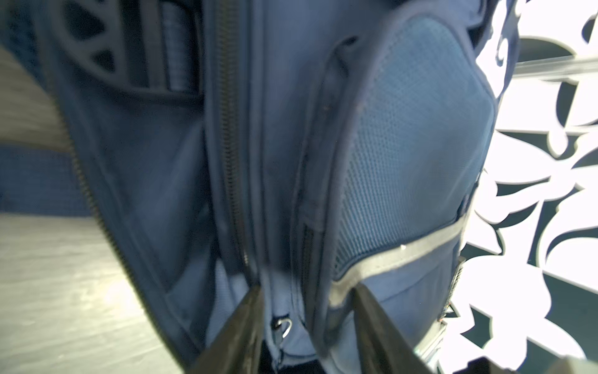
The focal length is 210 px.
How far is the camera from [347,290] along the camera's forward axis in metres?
0.09

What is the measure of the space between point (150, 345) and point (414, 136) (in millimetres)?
177

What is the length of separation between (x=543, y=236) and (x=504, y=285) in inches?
6.15

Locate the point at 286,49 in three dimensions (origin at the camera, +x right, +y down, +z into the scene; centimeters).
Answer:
(-0.6, -4.1, 6.9)

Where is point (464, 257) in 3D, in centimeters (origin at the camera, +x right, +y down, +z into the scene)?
(49.9, 22.2, 64.7)

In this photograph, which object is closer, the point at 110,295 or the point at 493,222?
the point at 110,295

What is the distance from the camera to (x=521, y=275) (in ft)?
1.82

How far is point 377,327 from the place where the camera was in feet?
0.23

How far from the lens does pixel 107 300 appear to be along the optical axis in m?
0.10

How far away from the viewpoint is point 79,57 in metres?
0.06

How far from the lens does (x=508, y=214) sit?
1.918 ft

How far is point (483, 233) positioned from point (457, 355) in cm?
36.3

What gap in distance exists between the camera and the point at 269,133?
0.254 feet

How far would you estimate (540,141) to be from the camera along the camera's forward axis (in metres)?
0.55

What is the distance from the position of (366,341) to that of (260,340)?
0.04 m

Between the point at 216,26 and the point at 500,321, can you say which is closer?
the point at 216,26

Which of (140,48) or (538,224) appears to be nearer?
(140,48)
